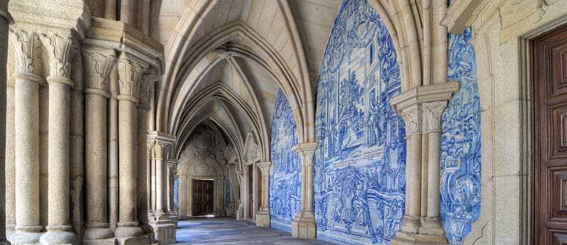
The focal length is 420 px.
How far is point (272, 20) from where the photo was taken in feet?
30.4

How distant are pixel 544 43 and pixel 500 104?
60cm

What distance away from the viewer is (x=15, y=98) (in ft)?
8.93

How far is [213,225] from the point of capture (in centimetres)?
1448

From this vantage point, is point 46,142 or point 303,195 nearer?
point 46,142

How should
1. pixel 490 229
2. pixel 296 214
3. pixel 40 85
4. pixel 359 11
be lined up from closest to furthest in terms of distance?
pixel 40 85
pixel 490 229
pixel 359 11
pixel 296 214

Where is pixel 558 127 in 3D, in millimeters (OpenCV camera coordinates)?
(2044, 36, 3137)

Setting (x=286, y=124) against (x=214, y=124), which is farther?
(x=214, y=124)

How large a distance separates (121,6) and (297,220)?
7.29 metres

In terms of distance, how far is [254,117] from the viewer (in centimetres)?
1457

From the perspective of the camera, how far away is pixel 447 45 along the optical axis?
16.2 ft

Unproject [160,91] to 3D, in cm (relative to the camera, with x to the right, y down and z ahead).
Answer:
(-274, -68, 938)

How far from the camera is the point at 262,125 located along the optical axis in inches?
552

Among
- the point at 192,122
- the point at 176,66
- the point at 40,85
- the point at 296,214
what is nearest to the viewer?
the point at 40,85

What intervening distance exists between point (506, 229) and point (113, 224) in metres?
3.14

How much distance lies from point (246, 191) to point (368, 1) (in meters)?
12.0

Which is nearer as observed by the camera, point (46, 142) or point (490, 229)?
point (46, 142)

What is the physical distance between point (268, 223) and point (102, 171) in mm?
10999

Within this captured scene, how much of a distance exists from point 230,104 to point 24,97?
13.5 m

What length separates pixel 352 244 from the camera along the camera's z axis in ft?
24.2

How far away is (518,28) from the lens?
133 inches

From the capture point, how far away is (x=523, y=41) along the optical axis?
3.40 metres

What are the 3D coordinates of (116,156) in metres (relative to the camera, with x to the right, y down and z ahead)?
(-1.29, 0.26, 3.26)
